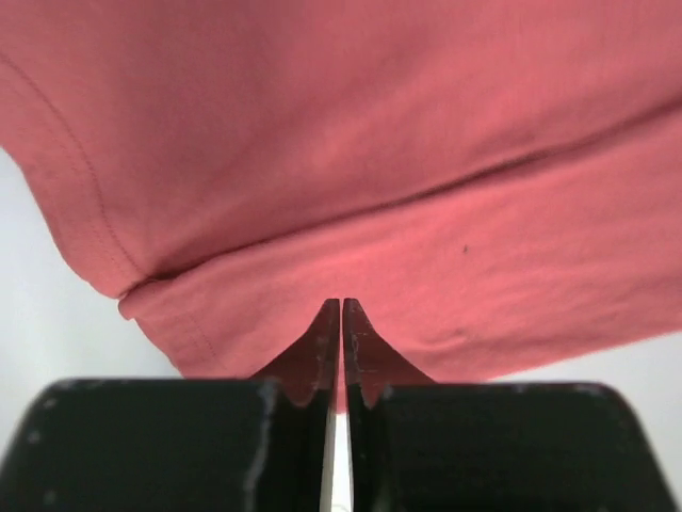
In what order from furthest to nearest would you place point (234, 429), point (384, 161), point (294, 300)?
point (294, 300) → point (384, 161) → point (234, 429)

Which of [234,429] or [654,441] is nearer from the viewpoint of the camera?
[234,429]

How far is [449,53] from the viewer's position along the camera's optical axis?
145 mm

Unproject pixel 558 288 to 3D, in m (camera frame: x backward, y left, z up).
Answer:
(-0.205, -0.106, -0.014)

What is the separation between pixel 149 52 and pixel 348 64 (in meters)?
0.069

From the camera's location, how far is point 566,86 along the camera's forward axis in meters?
0.153

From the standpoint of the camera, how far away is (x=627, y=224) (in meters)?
0.186

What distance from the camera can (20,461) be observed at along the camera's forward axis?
3.1 cm

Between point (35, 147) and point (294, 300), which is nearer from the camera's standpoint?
point (35, 147)

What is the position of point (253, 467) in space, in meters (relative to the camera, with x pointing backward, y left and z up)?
(-0.031, 0.007, -0.016)

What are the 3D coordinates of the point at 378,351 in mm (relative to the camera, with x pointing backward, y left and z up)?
(-96, -8, -21)

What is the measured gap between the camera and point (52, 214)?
17.6 cm

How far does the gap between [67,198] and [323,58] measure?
12.0cm

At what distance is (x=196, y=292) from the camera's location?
0.201 metres

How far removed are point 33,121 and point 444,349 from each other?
0.211 m

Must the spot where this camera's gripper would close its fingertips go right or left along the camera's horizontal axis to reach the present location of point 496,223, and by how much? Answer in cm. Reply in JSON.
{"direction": "right", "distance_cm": 6.9}

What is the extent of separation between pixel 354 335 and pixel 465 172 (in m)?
0.096

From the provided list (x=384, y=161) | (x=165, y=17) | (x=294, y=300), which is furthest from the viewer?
(x=294, y=300)

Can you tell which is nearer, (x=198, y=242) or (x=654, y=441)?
(x=198, y=242)

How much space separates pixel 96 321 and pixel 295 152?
14.2 centimetres

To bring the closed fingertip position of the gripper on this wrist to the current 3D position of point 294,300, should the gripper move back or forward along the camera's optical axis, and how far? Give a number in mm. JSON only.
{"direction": "forward", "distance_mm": 56}

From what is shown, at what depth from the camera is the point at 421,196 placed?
0.178 metres

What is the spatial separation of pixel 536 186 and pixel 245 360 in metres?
0.169

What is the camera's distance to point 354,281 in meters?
0.200

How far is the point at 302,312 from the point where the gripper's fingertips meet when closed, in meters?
0.064

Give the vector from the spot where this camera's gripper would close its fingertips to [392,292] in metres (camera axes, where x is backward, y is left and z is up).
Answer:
(-0.055, -0.025, 0.001)

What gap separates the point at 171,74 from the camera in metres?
0.146
